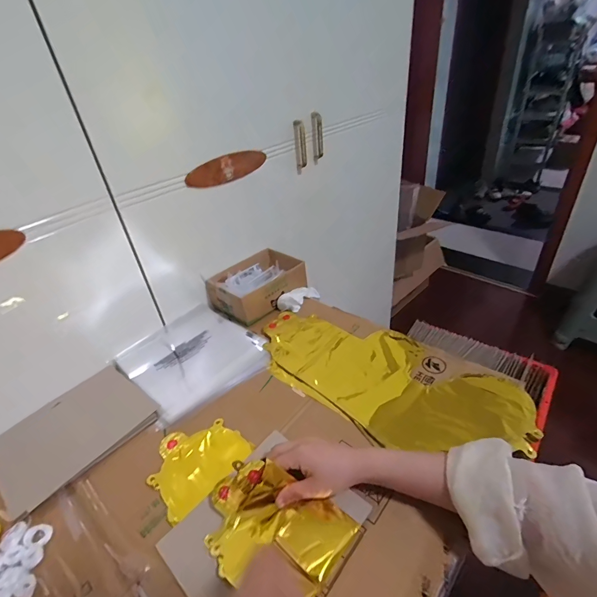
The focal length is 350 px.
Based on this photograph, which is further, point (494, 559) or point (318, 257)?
point (318, 257)

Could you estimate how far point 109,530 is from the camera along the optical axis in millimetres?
413

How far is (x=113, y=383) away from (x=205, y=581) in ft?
1.243

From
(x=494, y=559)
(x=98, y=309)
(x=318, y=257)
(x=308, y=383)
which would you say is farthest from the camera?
(x=318, y=257)

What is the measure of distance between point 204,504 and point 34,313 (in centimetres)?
44.0

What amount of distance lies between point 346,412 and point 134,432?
32.1 centimetres

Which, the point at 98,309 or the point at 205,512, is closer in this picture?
the point at 205,512

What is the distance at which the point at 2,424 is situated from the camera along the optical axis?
56.7cm

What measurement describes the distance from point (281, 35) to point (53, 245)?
59.0 cm

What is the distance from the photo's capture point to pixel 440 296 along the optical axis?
2.008 metres

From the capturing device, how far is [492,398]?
51.4 centimetres

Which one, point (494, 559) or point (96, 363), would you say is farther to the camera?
point (96, 363)

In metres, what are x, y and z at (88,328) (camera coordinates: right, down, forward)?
(-0.394, 0.056, 0.654)

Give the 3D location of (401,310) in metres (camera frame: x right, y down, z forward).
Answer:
(0.591, 0.068, 1.996)

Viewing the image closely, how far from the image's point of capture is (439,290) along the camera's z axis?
6.417 ft

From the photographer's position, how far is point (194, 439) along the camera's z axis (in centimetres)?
49.8

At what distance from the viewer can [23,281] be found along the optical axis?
22.71 inches

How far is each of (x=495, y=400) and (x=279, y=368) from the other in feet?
1.103

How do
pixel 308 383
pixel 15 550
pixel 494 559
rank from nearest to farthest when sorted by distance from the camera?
pixel 494 559, pixel 15 550, pixel 308 383

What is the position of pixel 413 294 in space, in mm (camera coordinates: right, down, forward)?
(649, -25, 1959)

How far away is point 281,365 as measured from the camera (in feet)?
2.004

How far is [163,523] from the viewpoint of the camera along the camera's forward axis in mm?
414

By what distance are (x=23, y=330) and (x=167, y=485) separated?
14.81 inches
